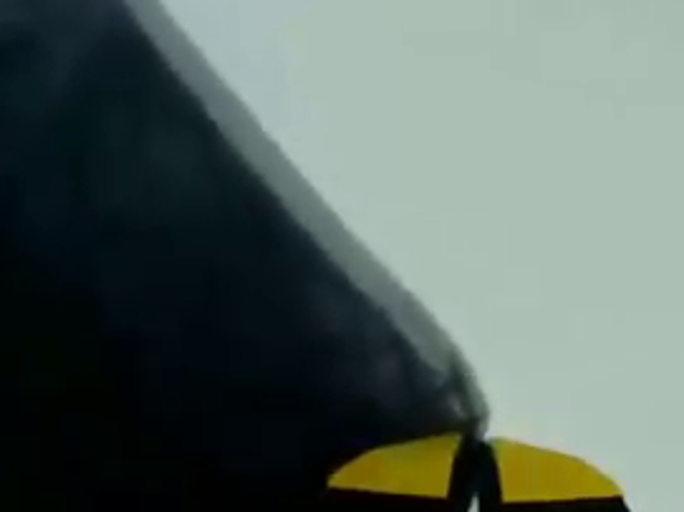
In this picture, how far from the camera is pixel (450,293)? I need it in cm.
about 12.6 cm
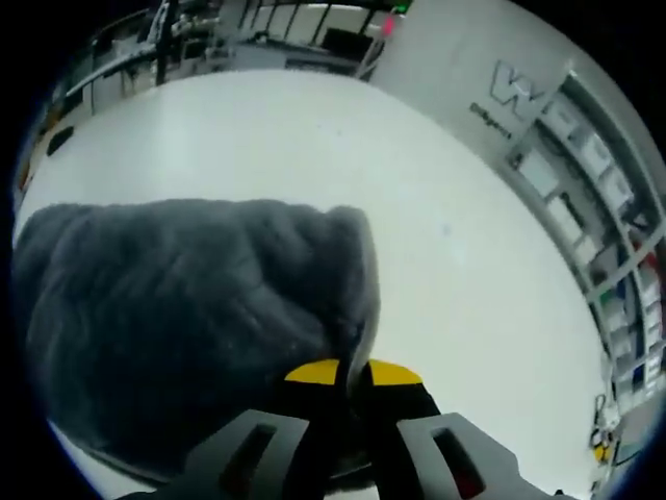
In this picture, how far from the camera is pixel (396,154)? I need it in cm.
about 31.3 cm
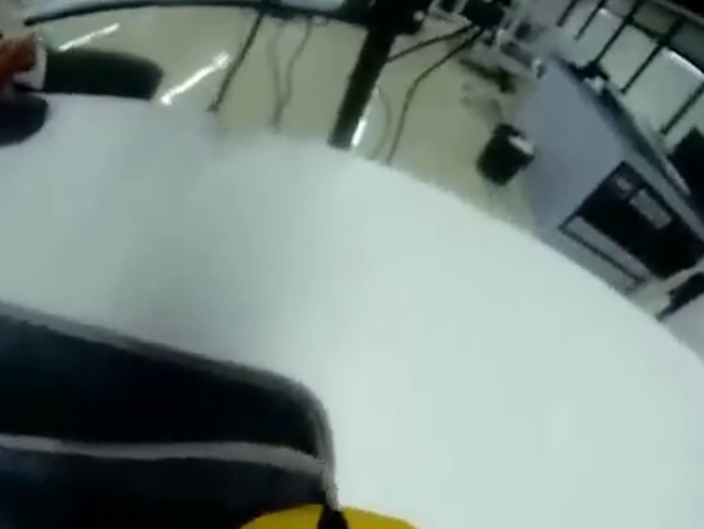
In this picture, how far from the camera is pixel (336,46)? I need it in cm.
about 236.1 cm
